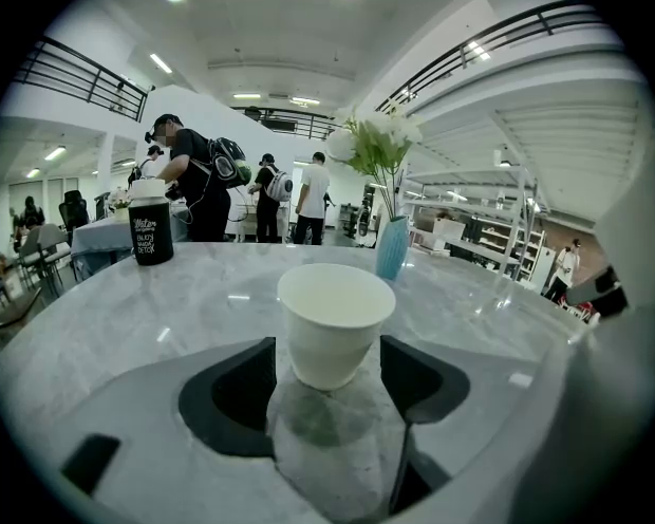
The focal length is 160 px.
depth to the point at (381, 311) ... 7.8 cm
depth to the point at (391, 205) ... 27.3 cm
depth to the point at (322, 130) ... 403.2 cm
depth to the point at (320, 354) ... 7.6 cm
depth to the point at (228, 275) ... 23.7 cm
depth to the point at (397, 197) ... 261.3 cm
